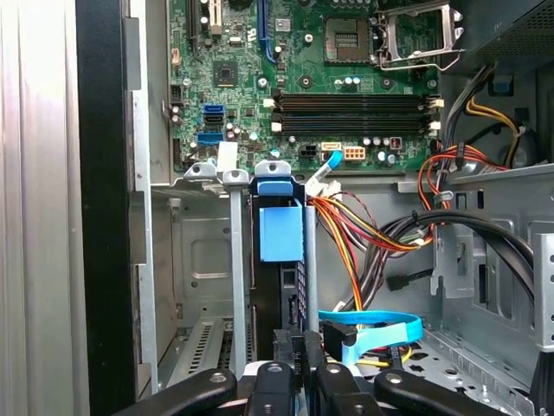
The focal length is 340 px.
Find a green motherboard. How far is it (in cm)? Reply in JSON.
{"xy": [305, 58], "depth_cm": 31.1}
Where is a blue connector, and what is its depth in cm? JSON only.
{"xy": [204, 139], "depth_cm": 30.1}
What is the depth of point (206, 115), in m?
0.299
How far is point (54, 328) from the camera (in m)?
0.313
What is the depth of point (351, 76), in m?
0.315
